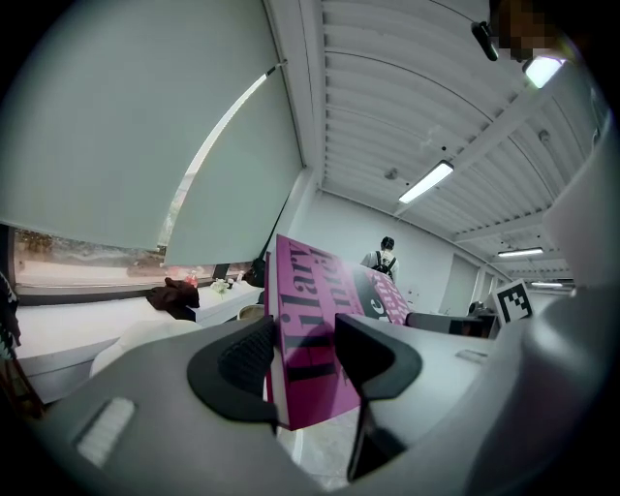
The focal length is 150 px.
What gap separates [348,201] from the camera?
3.402 metres

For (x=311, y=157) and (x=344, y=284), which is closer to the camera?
(x=344, y=284)

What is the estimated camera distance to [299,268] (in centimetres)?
12.0

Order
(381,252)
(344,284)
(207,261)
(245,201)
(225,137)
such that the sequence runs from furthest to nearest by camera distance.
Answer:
(381,252) > (245,201) > (207,261) > (225,137) > (344,284)

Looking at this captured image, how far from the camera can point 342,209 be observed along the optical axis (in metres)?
3.386

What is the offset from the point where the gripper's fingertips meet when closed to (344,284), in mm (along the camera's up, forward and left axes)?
(16, 21, -29)

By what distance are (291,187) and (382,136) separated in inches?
63.04

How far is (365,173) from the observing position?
2.525 m

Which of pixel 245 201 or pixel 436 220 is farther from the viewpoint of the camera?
pixel 436 220

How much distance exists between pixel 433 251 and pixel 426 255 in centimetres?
25.5

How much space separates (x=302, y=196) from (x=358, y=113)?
1.514 m

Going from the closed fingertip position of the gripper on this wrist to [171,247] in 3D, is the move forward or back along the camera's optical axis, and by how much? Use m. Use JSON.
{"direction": "forward", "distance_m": 0.588}

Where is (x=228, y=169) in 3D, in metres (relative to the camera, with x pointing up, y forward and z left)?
(0.563, 0.942, 0.566)

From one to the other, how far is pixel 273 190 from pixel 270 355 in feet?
6.416

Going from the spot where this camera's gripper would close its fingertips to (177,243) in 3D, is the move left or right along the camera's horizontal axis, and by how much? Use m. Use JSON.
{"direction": "left", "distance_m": 0.792}

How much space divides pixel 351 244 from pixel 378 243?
661mm

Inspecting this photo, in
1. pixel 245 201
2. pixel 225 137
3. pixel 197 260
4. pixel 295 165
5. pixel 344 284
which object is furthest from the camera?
pixel 295 165

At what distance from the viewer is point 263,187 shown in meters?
1.568

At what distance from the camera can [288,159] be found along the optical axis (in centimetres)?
183.7

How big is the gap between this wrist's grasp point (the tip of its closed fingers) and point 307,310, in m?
0.011

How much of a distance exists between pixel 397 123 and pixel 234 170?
6.272 feet

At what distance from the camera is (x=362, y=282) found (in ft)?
0.480

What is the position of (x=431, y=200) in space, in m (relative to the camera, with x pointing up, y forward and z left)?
(0.872, 2.246, -2.477)

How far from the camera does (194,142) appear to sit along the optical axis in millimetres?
611

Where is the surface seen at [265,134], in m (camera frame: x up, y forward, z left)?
(1.044, 1.159, 0.361)

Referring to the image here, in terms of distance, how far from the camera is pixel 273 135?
1280 mm
